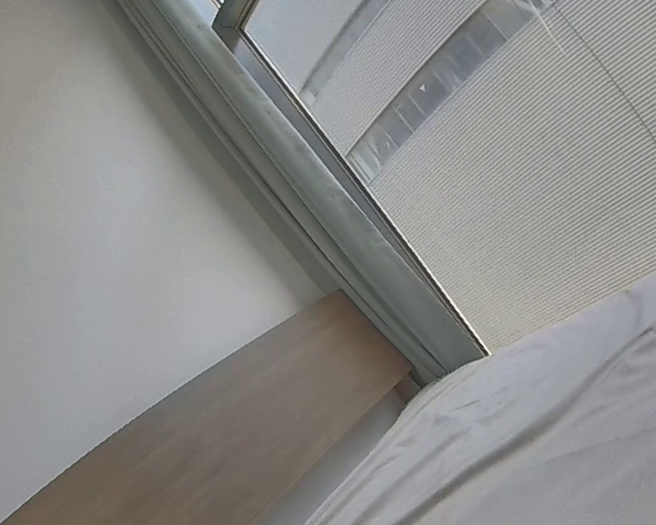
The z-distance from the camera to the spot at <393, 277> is one hundred forty centimetres.
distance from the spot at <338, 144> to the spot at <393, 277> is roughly fifty-five centimetres
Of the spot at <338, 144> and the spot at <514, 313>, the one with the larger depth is the spot at <338, 144>.
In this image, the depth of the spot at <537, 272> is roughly one hundred twenty-two centimetres.
